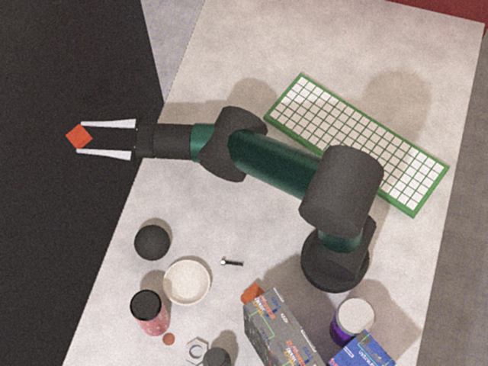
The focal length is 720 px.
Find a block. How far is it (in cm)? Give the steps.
Position in the image: (78, 136)
Endpoints: (71, 143), (85, 131)
Apparent size = √((85 - 71)² + (143 - 131)²) = 18 px
Actual size ≈ 3.4 cm
Depth = focal length · actual size / apparent size = 720 · 3.4 / 18 = 136.0 cm
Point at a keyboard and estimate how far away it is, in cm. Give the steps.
Position in the image: (351, 126)
Endpoints: (282, 94), (431, 193)
Apparent size = √((431 - 282)² + (193 - 94)²) = 179 px
Actual size ≈ 35.7 cm
Depth = focal length · actual size / apparent size = 720 · 35.7 / 179 = 143.6 cm
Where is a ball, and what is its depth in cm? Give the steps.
Position in the image: (152, 242)
Endpoints: (134, 242), (169, 242)
Apparent size = 169 - 134 = 35 px
Actual size ≈ 6.3 cm
Depth = focal length · actual size / apparent size = 720 · 6.3 / 35 = 129.6 cm
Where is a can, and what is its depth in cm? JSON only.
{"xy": [351, 320], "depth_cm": 117.4}
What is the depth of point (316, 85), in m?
1.474
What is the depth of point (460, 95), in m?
1.476
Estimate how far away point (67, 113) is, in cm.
160.6
